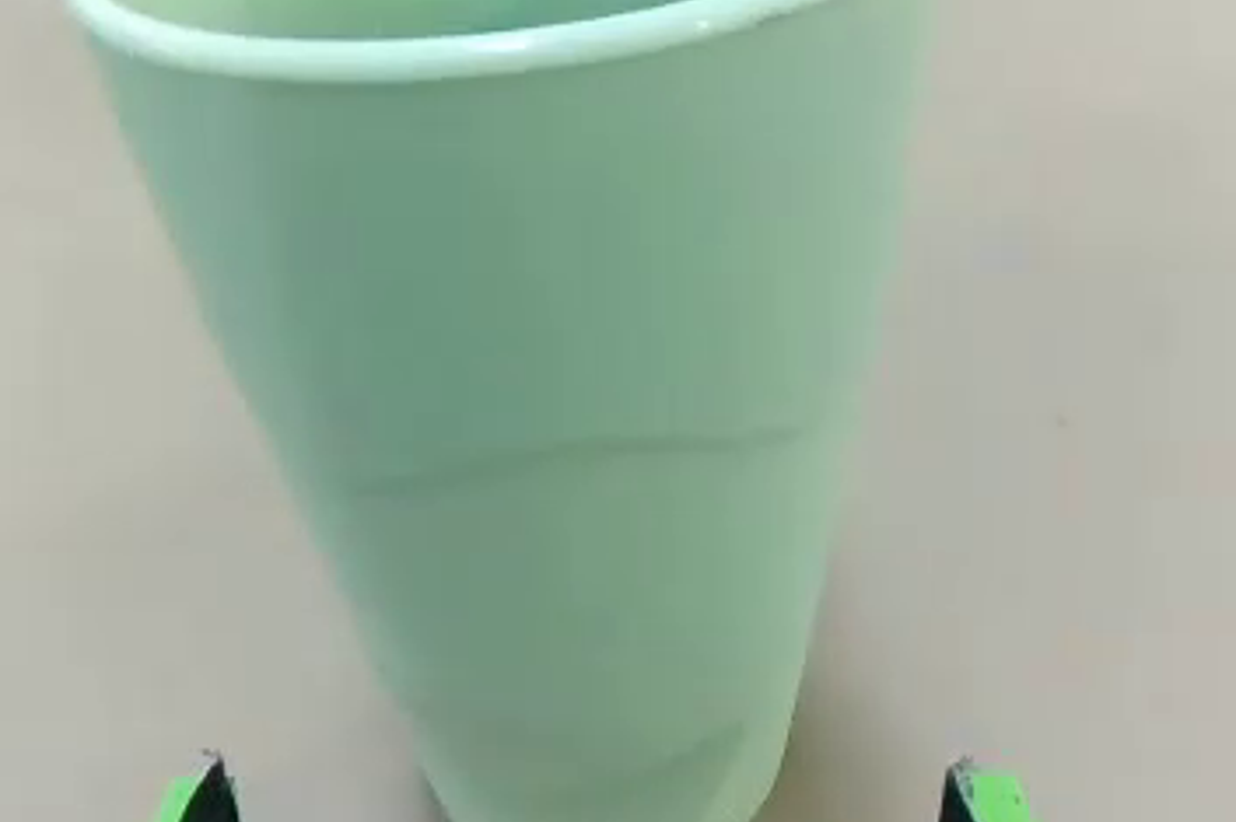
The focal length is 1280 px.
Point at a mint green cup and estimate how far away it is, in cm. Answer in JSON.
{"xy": [568, 421], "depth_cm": 11.6}
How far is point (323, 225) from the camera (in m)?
0.10
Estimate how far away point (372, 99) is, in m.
0.09
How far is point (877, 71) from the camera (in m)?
0.10
